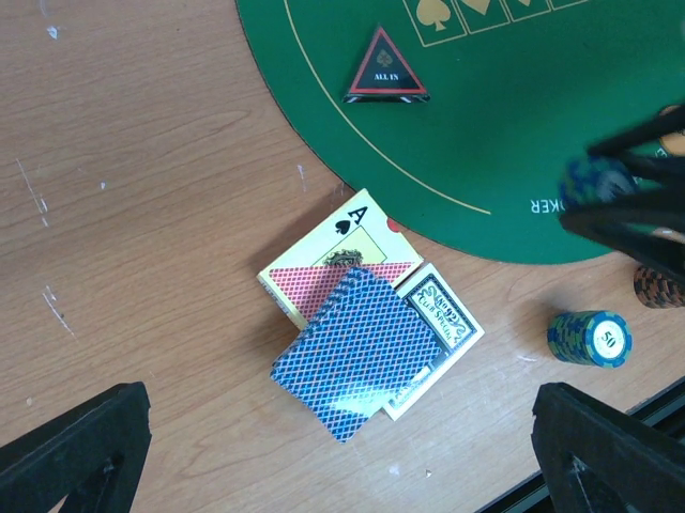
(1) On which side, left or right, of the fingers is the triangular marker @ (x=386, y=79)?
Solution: Right
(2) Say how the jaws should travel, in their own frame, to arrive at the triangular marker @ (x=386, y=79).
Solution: 1.3 in right, 2.4 in up, 10.4 in forward
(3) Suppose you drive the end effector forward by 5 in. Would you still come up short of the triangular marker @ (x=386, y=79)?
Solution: Yes
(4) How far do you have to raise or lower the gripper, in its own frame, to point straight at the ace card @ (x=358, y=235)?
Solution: 1.3 in down
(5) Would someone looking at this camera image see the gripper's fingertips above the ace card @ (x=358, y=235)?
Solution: No
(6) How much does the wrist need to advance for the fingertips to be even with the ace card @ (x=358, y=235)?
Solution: Roughly 7.4 in
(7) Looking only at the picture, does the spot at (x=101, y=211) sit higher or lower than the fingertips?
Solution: Higher
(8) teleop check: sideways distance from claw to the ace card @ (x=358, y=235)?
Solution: 0.4 in right
